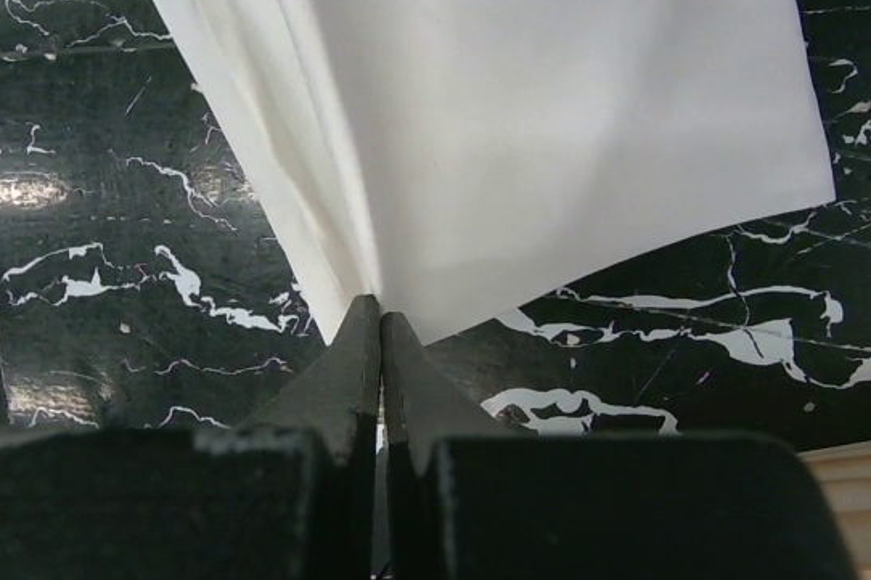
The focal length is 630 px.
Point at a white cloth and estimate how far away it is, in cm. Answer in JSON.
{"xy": [495, 74], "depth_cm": 16.2}
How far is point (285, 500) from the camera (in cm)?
3.6
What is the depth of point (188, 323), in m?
0.211
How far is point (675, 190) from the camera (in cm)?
16.7
